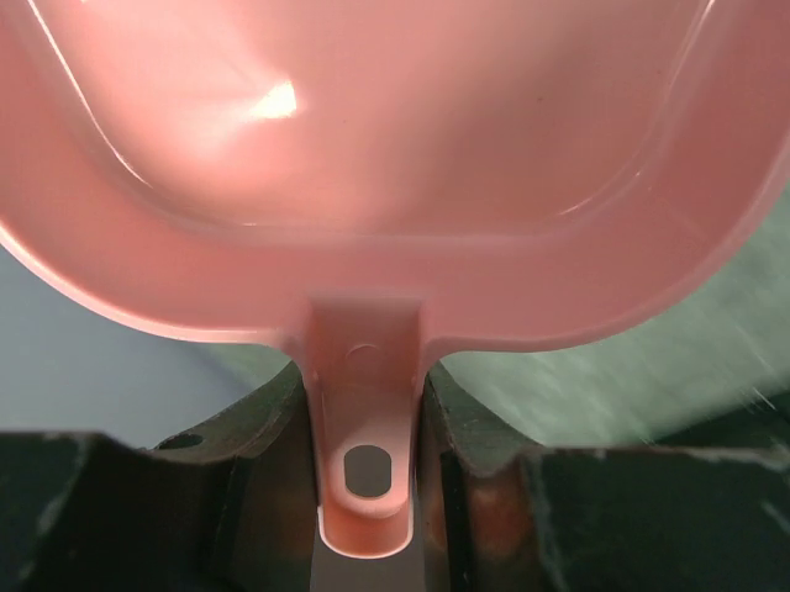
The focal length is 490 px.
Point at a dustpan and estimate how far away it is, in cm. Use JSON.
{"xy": [372, 190], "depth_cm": 11.8}
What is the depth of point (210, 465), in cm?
5.3
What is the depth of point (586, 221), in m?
0.114
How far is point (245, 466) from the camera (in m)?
0.064
